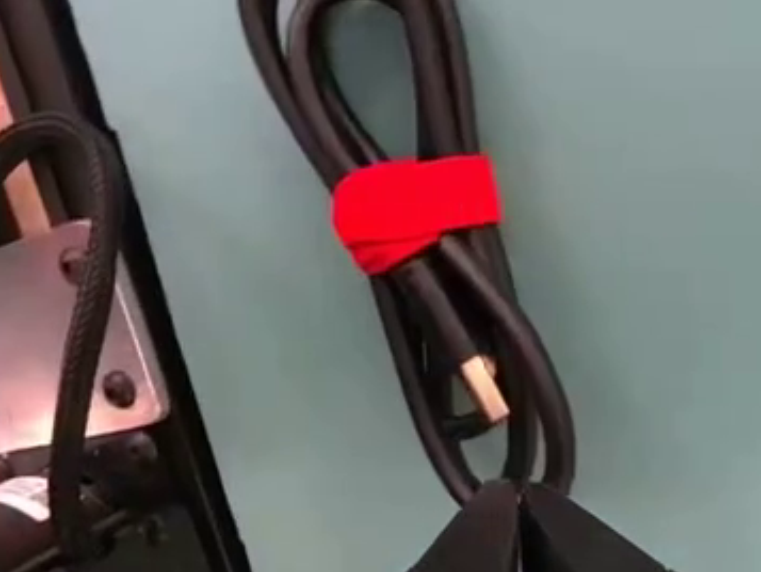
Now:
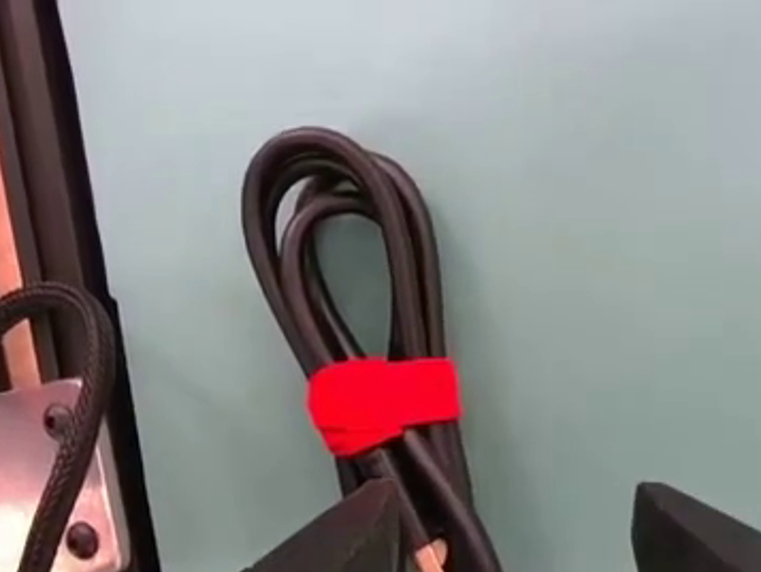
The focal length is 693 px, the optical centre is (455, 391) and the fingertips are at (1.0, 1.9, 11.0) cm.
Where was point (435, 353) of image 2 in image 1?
[469, 149]
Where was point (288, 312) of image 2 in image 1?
[301, 117]
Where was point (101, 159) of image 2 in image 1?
out of view
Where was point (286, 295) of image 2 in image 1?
[297, 96]
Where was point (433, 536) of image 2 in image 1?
[482, 351]
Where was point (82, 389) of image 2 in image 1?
[91, 230]
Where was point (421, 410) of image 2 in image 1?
[457, 214]
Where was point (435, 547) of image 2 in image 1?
[484, 359]
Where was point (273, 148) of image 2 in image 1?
out of view
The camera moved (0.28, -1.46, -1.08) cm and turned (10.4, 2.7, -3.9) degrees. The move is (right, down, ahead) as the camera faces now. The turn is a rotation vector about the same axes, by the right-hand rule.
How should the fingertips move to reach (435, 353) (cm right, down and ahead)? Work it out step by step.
In image 1: (469, 149)
Lens distortion: small
With the camera's turn undone = (469, 149) rotated by (-10.4, -2.7, 3.9) degrees = (448, 283)
Parallax in y = 283 - 353 = -70 px
Pixels from centre = 283 - 391 = -108 px
Depth = (focal length * move down - pixels from centre * move ahead) / parallax = (693 * (-1.46) - (-108) * (-1.08)) / (-70) = (-1011.78 - 116.64) / (-70) = -1128.42 / (-70) = 16.1 cm
Right of the camera = (x - centre x) * depth / focal length = (435 - 455) * 16.1 / 693 = -0.5 cm
Down from the camera = (y - centre y) * depth / focal length = (353 - 391) * 16.1 / 693 = -0.9 cm
From the fingertips = (right, down, depth) - fingertips = (-0.5, -0.9, 16.1) - (1.0, 1.9, 11.0) = (-1.5, -2.8, 5.1) cm
Between the fingers? no
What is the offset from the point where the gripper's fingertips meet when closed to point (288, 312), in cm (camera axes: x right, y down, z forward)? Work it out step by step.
In image 1: (301, 117)
Lens distortion: small
With the camera's turn undone = (301, 117) rotated by (-10.4, -2.7, 3.9) degrees = (290, 242)
Parallax in y = 242 - 312 = -70 px
Pixels from centre = 242 - 391 = -149 px
Depth = (focal length * move down - pixels from centre * move ahead) / parallax = (693 * (-1.46) - (-149) * (-1.08)) / (-70) = (-1011.78 - 160.92) / (-70) = -1172.7 / (-70) = 16.8 cm
Right of the camera = (x - centre x) * depth / focal length = (288 - 455) * 16.8 / 693 = -4.0 cm
Down from the camera = (y - centre y) * depth / focal length = (312 - 391) * 16.8 / 693 = -1.9 cm
From the fingertips = (right, down, depth) - fingertips = (-4.0, -1.9, 16.8) - (1.0, 1.9, 11.0) = (-5.0, -3.8, 5.8) cm
Between the fingers? no
